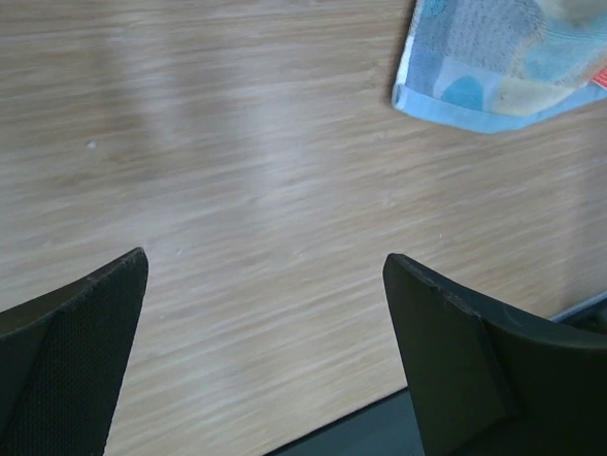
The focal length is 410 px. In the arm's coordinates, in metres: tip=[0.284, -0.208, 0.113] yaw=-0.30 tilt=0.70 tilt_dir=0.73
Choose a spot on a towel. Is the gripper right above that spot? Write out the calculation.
Towel: pixel (505, 53)
Where the gripper would land: (202, 198)
Offset right in the picture ≈ 0.221 m
Offset up in the picture ≈ 0.087 m
Picture right, in the arm's axes = (cos(yaw), sin(yaw)) = (cos(-0.30), sin(-0.30)) = (0.955, -0.296)
Picture up, in the arm's axes = (-sin(yaw), cos(yaw)) = (0.296, 0.955)
Move = offset right × picture right + offset up × picture up = 0.221 × (0.955, -0.296) + 0.087 × (0.296, 0.955) = (0.237, 0.018) m
Target = tip + move = (0.284, -0.208) + (0.237, 0.018) = (0.521, -0.190) m
Distance to move = √(0.237² + 0.018²) = 0.238 m
Lined up (within 0.02 m)? 0.238 ≥ 0.02, so no
